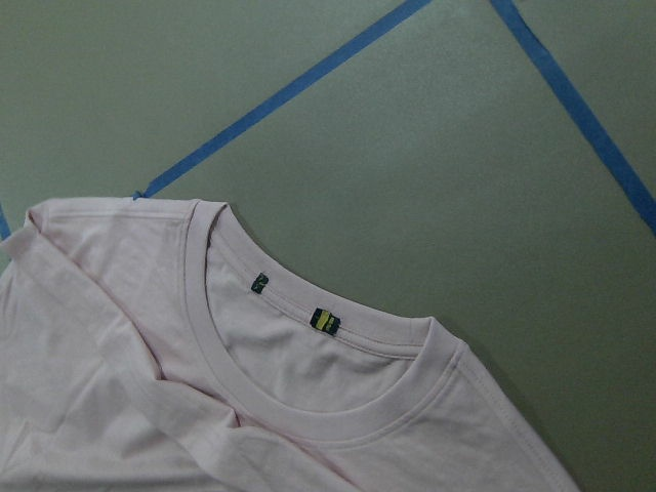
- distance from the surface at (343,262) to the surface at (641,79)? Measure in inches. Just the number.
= 7.4
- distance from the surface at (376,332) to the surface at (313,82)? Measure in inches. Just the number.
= 6.5
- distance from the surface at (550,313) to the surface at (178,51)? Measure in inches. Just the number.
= 11.9
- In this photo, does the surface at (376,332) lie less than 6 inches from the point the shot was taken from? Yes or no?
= No.
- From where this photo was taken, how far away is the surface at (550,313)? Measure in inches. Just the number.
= 9.8
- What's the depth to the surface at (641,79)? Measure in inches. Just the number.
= 9.7
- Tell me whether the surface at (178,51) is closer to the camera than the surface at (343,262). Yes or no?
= No.
